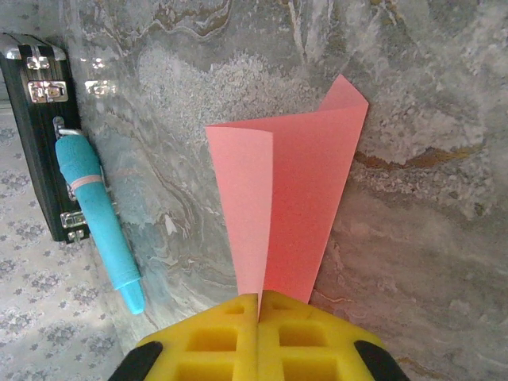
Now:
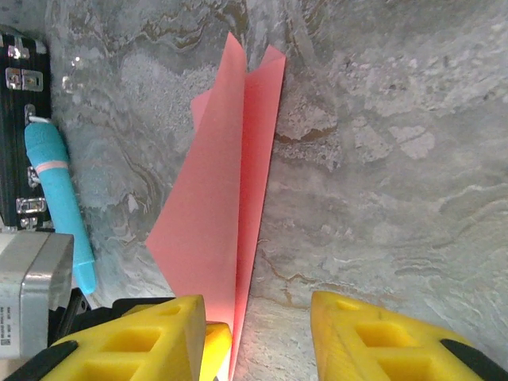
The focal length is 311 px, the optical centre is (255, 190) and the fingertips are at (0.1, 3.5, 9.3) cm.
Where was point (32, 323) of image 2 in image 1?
out of view
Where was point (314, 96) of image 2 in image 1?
[432, 93]
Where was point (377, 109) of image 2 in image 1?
out of view
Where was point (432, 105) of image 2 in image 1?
out of view
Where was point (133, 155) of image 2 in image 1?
[164, 172]
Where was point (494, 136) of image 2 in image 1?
out of view
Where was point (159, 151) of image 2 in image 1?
[192, 168]
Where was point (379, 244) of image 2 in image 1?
out of view
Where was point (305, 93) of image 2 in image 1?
[412, 88]
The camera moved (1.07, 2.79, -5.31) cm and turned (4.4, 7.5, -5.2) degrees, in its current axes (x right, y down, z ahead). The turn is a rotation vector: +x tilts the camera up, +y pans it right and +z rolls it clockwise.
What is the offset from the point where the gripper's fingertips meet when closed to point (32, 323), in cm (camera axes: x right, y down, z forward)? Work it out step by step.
In image 1: out of view, so can't triangulate
Estimated depth ≈ 12.1 cm
Right of the camera = (x − centre x) × depth / focal length = (32 − 255) × 12.1 / 311 = -8.7 cm
Down from the camera = (y − centre y) × depth / focal length = (323 − 190) × 12.1 / 311 = 5.2 cm
Offset = (right, down, depth) − fingertips = (-8.7, 5.2, 12.1) − (0.1, 3.5, 9.3) = (-8.8, 1.7, 2.8) cm
Between the fingers? no
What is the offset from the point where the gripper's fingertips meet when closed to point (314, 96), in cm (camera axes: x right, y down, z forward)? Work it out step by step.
In image 1: (432, 93)
Lens distortion: small
Without the rotation = (432, 93) rotated by (-4.4, -7.5, 5.2) degrees = (385, 137)
Disparity in x = 385 − 314 = 71 px
Pixels from centre = 385 − 255 = 130 px
Depth = (focal length × move right − pixels from centre × move ahead) / disparity = (311 × 1.07 − 130 × (-5.31)) / 71 = (332.77 − (-690.3)) / 71 = 1023.07 / 71 = 14.4 cm
Right of the camera = (x − centre x) × depth / focal length = (314 − 255) × 14.4 / 311 = 2.7 cm
Down from the camera = (y − centre y) × depth / focal length = (96 − 190) × 14.4 / 311 = -4.4 cm
Offset = (right, down, depth) − fingertips = (2.7, -4.4, 14.4) − (0.1, 3.5, 9.3) = (2.6, -7.9, 5.1) cm
Between the fingers? no
